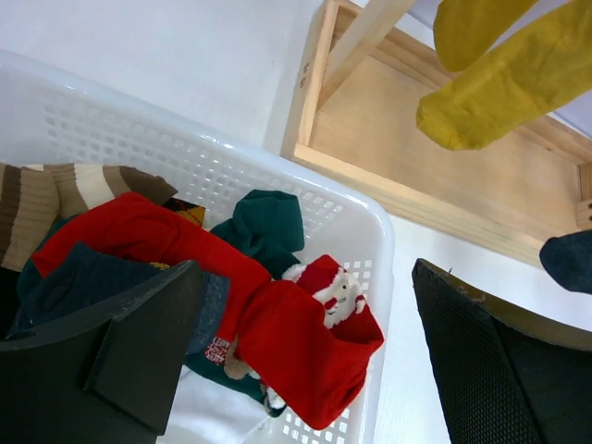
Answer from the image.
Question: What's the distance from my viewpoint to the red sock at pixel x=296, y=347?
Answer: 28.1 centimeters

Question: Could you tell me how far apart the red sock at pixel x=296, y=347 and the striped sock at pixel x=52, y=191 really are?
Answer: 22.1 centimeters

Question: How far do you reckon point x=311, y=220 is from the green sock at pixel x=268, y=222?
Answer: 4.4 centimeters

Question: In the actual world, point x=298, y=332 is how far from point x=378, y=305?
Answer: 7.1 centimeters

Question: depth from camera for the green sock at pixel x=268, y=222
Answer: 32.4 centimeters

